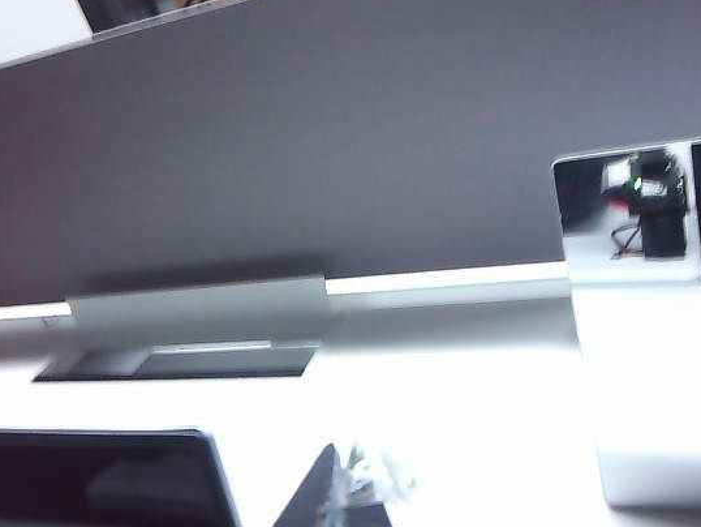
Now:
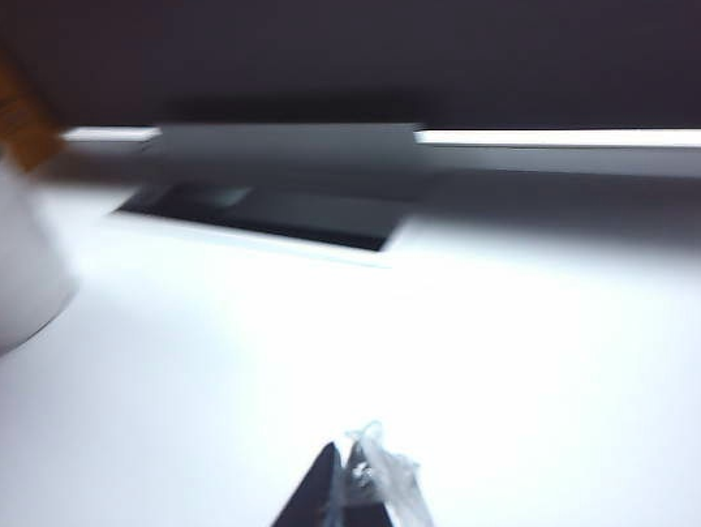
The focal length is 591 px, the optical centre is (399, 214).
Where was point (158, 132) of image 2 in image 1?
[65, 306]
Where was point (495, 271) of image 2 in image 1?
[394, 379]
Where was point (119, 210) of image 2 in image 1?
[36, 380]
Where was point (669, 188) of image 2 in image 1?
[503, 307]
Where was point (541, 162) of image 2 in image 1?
[414, 299]
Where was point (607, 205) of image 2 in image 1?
[465, 323]
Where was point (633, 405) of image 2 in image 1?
[500, 447]
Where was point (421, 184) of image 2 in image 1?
[325, 324]
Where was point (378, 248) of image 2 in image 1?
[298, 376]
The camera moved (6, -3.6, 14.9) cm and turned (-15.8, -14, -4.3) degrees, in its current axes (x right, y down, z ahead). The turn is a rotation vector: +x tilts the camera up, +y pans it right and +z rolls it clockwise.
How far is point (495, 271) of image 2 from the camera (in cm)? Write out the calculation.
In image 1: (394, 379)
Lens distortion: small
Corrected for the turn = (394, 379) rotated by (15.8, 14, 4.3) degrees = (533, 218)
Disparity in y = 218 − 271 = -53 px
Pixels from centre = 218 − 214 = 4 px
Depth = (focal length × move down − pixels from centre × move ahead) ÷ disparity = (591 × (-3.6) − 4 × 14.9) ÷ (-53) = (-2127.6 − 59.6) ÷ (-53) = -2187.2 ÷ (-53) = 41.3 cm
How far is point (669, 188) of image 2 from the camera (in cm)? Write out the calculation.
In image 1: (503, 307)
Lens distortion: small
Corrected for the turn = (503, 307) rotated by (15.8, 14, 4.3) degrees = (660, 157)
Disparity in y = 157 − 188 = -31 px
Pixels from centre = 157 − 214 = -57 px
Depth = (focal length × move down − pixels from centre × move ahead) ÷ disparity = (591 × (-3.6) − (-57) × 14.9) ÷ (-31) = (-2127.6 − (-849.3)) ÷ (-31) = -1278.3 ÷ (-31) = 41.2 cm
